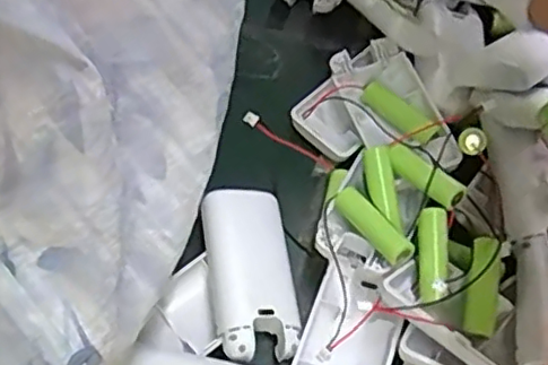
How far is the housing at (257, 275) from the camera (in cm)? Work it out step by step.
Opposite edges: (217, 190), (249, 362)
True span ≈ 9.4 cm
Span in the image = √((249 − 217)² + (362 − 190)²) = 175 px
Focal length ≈ 670 px
Distance = focal length × true span ÷ span in the image = 670 × 9.4 ÷ 175 = 36.0 cm
